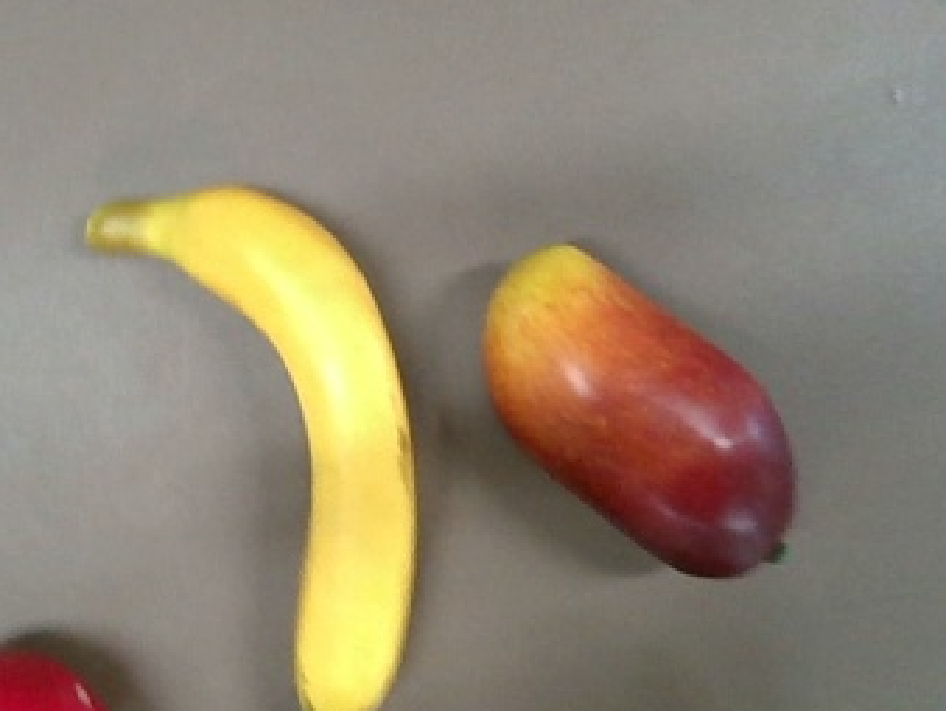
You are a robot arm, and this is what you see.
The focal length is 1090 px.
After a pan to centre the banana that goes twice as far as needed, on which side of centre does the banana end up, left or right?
right

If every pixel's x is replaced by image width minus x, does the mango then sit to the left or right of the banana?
left

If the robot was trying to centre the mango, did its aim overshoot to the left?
yes

